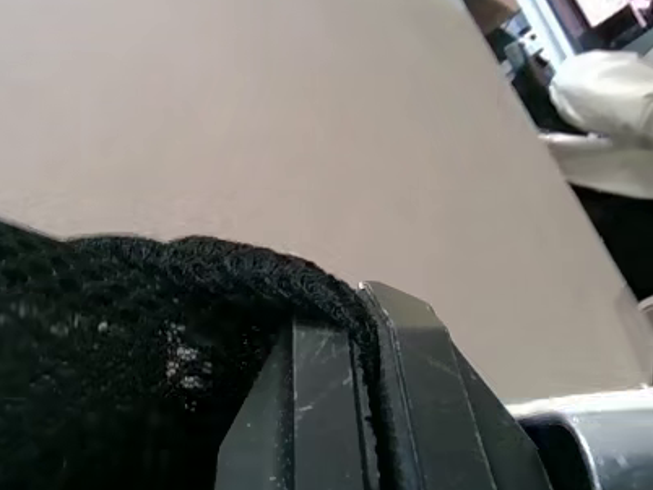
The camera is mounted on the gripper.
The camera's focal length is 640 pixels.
For this image, determine the depth of the surface at x=458, y=365. (in inches) -> 2.8 in
What's the depth of the surface at x=583, y=432 in this frame? (in inches) -> 2.4 in
Which one's nearer, the surface at x=216, y=404 or the surface at x=627, y=81? -> the surface at x=216, y=404
What depth does the camera see the surface at x=34, y=7 at? (in inches) -> 7.6 in
the depth at the surface at x=59, y=44? (in inches) -> 7.6 in
Quick sanity check: the surface at x=23, y=386 more than 6 in out from the camera? -> no
